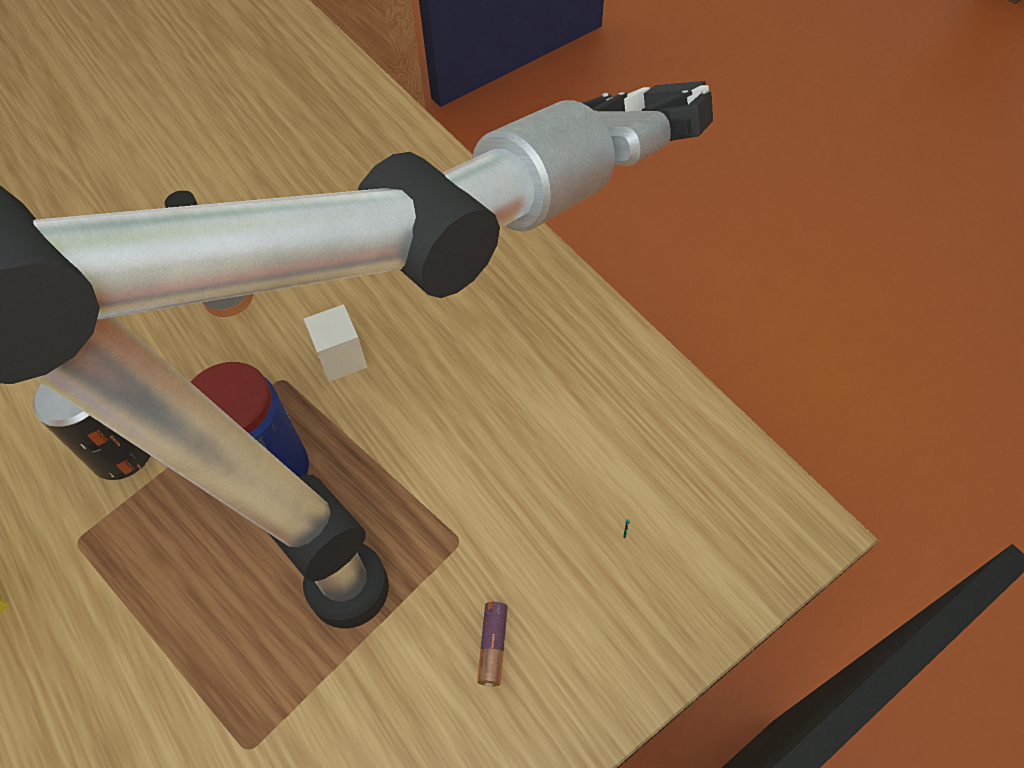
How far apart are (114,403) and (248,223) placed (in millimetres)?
106

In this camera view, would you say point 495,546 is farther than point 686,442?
No

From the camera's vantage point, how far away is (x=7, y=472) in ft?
2.791

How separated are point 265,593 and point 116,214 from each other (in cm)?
51.0

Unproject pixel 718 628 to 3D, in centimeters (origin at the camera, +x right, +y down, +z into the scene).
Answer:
(18.9, 22.4, 75.0)

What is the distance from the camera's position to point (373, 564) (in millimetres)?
753

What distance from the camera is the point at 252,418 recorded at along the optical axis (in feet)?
2.318

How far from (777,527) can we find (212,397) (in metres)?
0.544

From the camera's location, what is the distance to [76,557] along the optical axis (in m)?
0.799

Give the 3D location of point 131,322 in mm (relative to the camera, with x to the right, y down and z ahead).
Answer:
(-442, -71, 951)

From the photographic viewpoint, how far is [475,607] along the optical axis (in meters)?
0.765

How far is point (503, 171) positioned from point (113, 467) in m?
0.562

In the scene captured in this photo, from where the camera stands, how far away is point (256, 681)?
73.3cm

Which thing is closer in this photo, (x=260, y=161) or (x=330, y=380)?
(x=330, y=380)

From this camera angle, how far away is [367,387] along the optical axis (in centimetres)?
89.7

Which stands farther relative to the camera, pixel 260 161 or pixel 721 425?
pixel 260 161

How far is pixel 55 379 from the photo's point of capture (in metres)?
0.356
